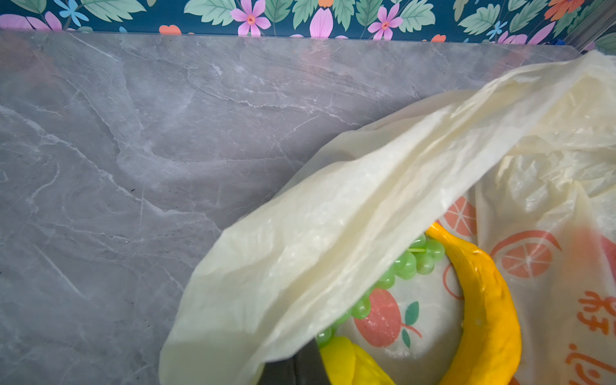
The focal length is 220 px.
What's the depth of the spot at pixel (x=433, y=39) in this frame in inches? Answer in a sentence. Answer: Seen from the camera, the spot at pixel (x=433, y=39) lies at a depth of 17.2 inches.
Measure how far the spot at pixel (x=210, y=112) and the spot at pixel (x=433, y=39) are from each other. (in inches) Answer in a sentence. Answer: The spot at pixel (x=433, y=39) lies at a distance from the spot at pixel (x=210, y=112) of about 18.3 inches.
Let me know the depth of the spot at pixel (x=210, y=112). (in inches) Answer in a sentence. Answer: In this image, the depth of the spot at pixel (x=210, y=112) is roughly 10.3 inches.
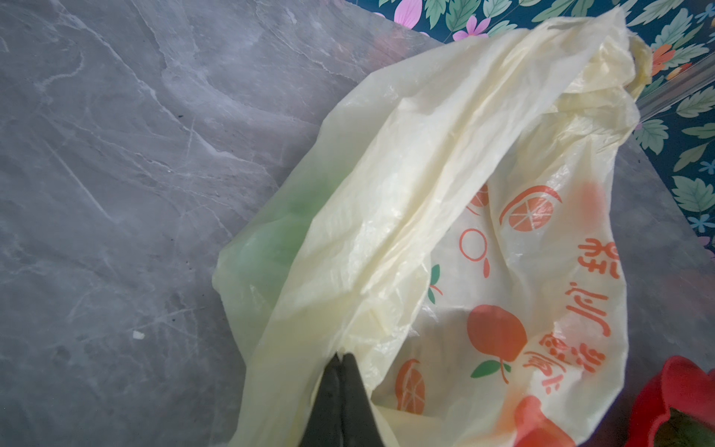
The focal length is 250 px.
What's the depth of the spot at pixel (x=149, y=375) in this frame in inches? Answer in a sentence. Answer: Seen from the camera, the spot at pixel (x=149, y=375) lies at a depth of 5.1 inches.
Measure how far the spot at pixel (x=612, y=325) and the spot at pixel (x=63, y=36) are from each other. (in inches) Answer in a sentence. Answer: The spot at pixel (x=63, y=36) lies at a distance from the spot at pixel (x=612, y=325) of about 17.0 inches.
Let me know the depth of the spot at pixel (x=490, y=122). (in inches) Answer in a sentence. Answer: In this image, the depth of the spot at pixel (x=490, y=122) is roughly 4.0 inches.
